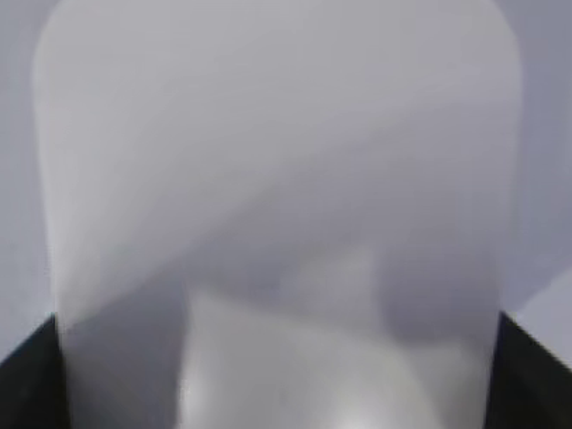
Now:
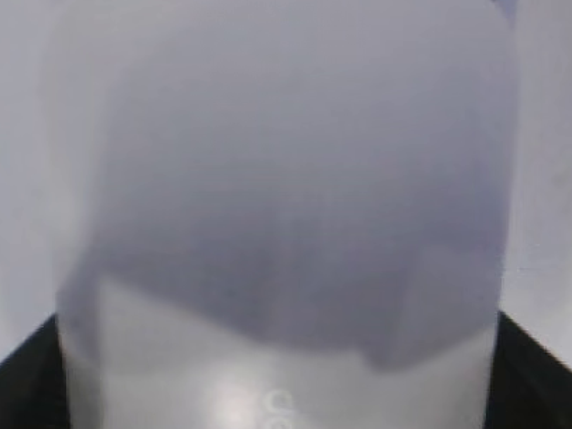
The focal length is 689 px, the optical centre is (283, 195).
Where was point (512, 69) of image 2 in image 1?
out of view
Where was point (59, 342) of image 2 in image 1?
on the gripper
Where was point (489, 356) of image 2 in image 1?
on the gripper
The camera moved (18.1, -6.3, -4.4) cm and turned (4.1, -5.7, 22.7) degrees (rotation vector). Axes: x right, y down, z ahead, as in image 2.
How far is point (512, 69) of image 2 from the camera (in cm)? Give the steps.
Match in image 1: out of view, so can't triangulate
Depth by eye: about 12.9 cm
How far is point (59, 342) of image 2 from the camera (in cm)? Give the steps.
Match in image 1: it moves with the camera, so can't triangulate
Depth by eye: about 9.9 cm
